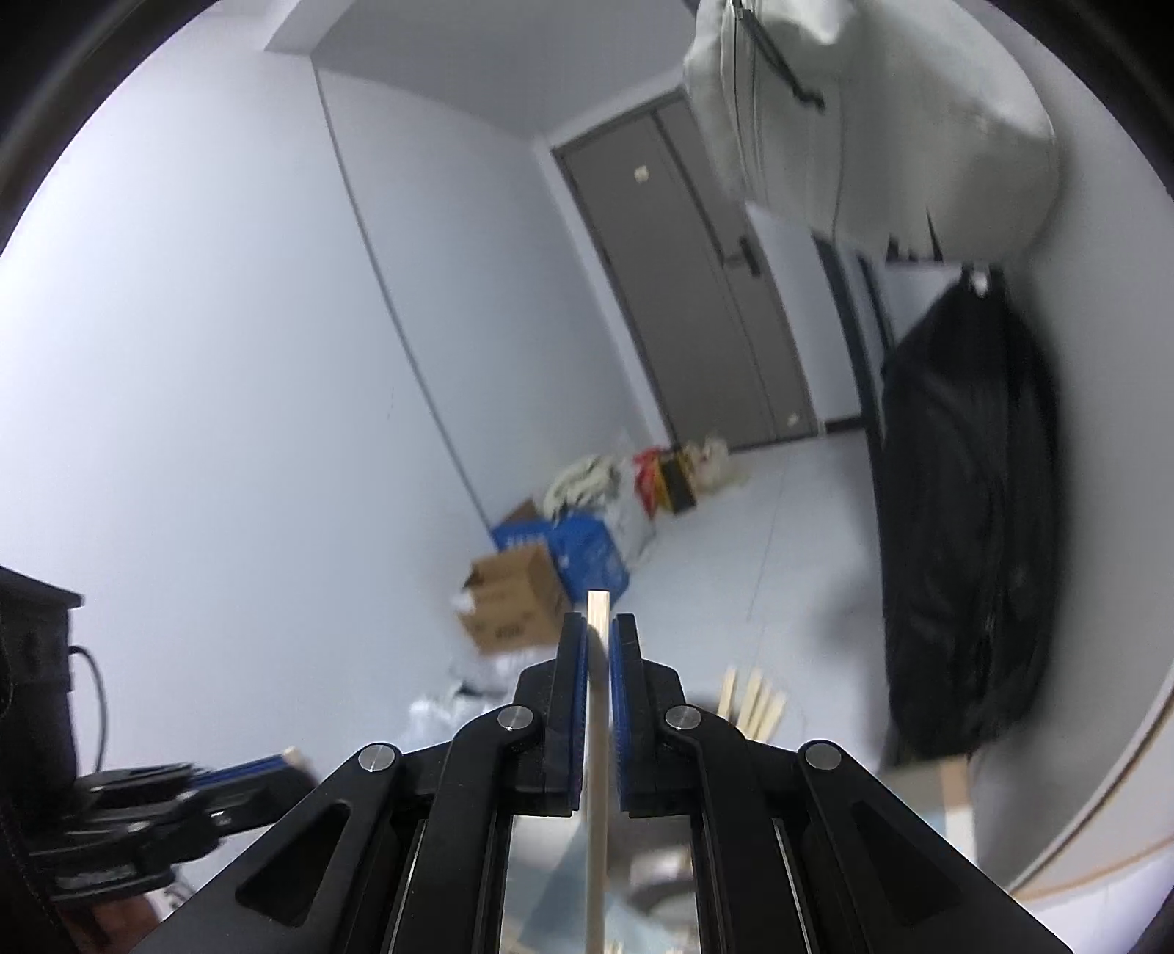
Judging by the photo, is the cardboard box at (515, 601) more to the left or more to the right than the backpack at (968, 461)?
left

Is the 20 cm finger gap wide enough to fit the cardboard box at (515, 601)?
no

From the camera's viewpoint, does the backpack at (968, 461) sit closer or farther than the blue box at (585, 555)?
closer

If you use the backpack at (968, 461) as a reference, is the blue box at (585, 555) on the left or the right in the photo?
left

